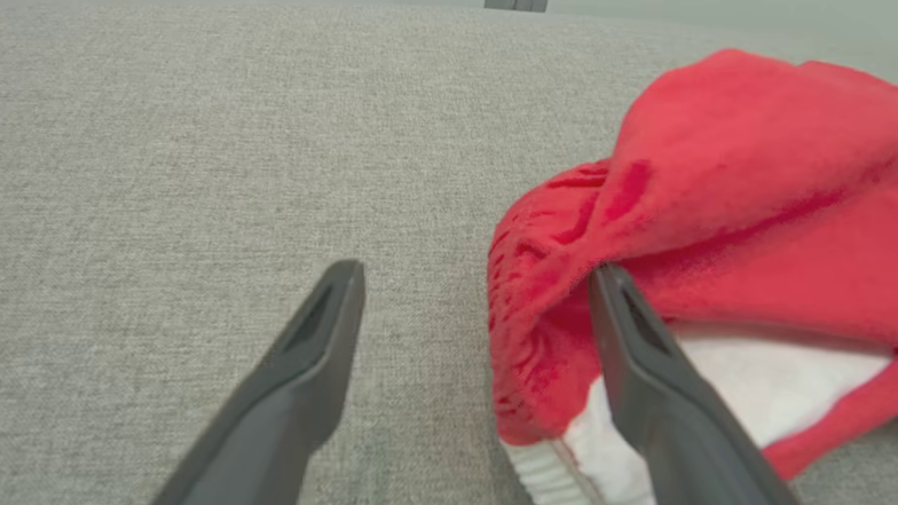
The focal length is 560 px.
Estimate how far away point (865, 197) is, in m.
0.132
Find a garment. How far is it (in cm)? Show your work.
Position in the image: (828, 219)
Opposite edges: (787, 63), (864, 432)
Apparent span = √((864 - 787)² + (432 - 63)²) = 377 px
Physical span ≈ 9.3 cm
Distance = focal length · physical span / apparent span = 560 · 9.3 / 377 = 13.8 cm
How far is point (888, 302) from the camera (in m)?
0.123
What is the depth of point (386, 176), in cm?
20.4
